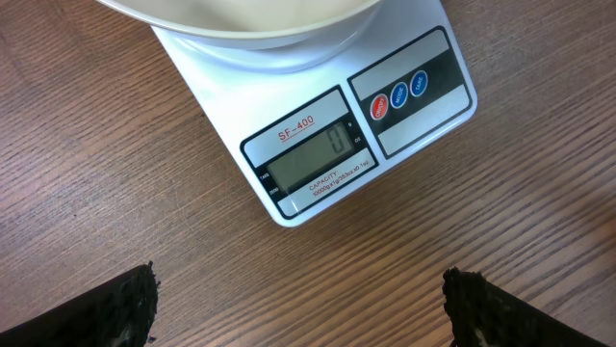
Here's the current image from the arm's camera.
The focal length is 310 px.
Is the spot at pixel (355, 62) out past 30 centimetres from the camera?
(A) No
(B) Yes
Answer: (A)
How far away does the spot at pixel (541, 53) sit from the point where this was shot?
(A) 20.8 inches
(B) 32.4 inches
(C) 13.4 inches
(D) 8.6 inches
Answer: (D)
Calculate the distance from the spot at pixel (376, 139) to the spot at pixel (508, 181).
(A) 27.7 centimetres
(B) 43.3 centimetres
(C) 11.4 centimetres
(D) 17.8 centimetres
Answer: (C)
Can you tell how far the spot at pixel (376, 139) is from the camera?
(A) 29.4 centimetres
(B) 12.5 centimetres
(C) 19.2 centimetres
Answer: (C)
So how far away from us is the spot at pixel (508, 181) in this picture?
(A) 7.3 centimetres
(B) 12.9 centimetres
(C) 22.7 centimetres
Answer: (C)
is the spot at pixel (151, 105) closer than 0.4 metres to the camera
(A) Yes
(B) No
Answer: (A)
